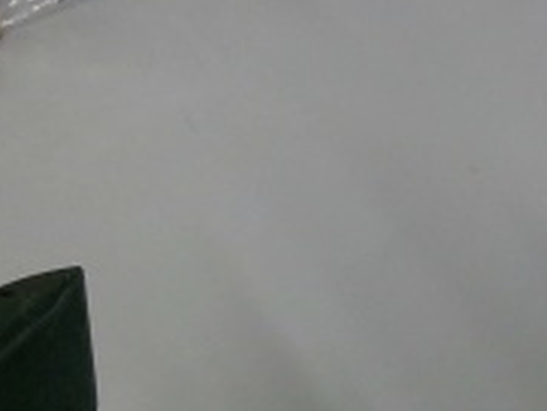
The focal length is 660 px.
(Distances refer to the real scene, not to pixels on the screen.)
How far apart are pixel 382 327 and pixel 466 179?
2.18 inches

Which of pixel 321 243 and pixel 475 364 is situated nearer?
pixel 475 364

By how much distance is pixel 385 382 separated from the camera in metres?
0.165

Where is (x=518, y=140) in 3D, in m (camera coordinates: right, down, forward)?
(0.077, -0.020, 0.203)

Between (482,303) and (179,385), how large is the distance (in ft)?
0.275

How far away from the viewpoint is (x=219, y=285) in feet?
0.612

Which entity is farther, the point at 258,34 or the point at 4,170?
the point at 258,34

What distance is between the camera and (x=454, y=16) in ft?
0.775

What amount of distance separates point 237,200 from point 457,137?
0.072m

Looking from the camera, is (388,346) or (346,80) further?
(346,80)

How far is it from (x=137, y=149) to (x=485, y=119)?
112 mm

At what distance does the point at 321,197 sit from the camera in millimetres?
199

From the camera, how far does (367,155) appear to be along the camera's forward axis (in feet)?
0.676

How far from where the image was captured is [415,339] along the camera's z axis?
6.73 inches

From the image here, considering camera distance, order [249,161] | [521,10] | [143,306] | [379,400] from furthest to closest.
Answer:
[521,10], [249,161], [143,306], [379,400]

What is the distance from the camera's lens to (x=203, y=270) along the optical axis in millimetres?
190

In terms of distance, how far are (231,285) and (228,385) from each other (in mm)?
29

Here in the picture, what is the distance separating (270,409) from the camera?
0.165 m

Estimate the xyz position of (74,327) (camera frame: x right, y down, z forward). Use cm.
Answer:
(-2.4, 1.5, 8.3)

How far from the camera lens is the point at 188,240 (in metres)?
0.196

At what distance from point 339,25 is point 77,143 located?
0.327ft

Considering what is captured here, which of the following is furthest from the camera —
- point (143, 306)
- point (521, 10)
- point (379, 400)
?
point (521, 10)

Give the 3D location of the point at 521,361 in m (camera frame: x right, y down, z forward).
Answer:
(0.065, 0.041, 0.164)
